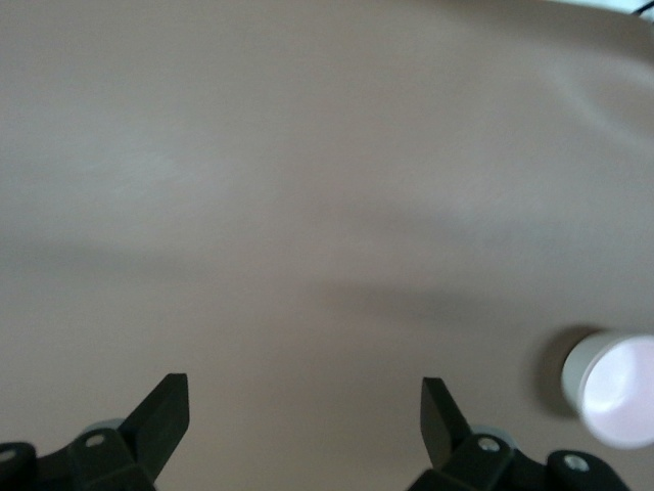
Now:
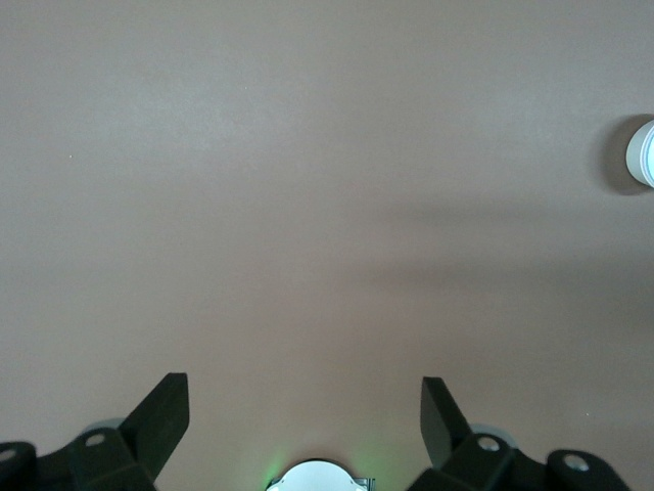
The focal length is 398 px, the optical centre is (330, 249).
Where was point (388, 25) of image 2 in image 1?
[262, 177]
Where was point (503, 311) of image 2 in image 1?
out of view
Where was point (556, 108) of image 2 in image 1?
[480, 307]
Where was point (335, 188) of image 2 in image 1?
hidden
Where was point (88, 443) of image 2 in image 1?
on the gripper
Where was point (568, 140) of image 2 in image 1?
[493, 348]
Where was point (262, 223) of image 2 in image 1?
[58, 422]
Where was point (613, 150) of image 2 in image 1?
[549, 365]
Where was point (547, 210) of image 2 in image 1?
hidden
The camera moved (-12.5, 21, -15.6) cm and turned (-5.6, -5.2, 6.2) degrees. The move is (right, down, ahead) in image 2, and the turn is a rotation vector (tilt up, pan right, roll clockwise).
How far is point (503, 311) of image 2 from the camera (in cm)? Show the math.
Match in image 1: out of view, so can't triangulate
Depth ≈ 65.0 cm
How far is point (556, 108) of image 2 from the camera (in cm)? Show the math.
Match in image 1: (480, 307)
Lens distortion: small
Corrected for the turn = (480, 307) rotated by (5.6, 5.2, -6.2) degrees = (525, 250)
Disparity in y = 250 − 108 = 142 px
Pixels from centre = 250 − 249 = 1 px
Depth = (focal length × move down − pixels from centre × move ahead) / disparity = (398 × 21 − 1 × (-15.6)) / 142 = (8358 − (-15.6)) / 142 = 8373.6 / 142 = 59.0 cm
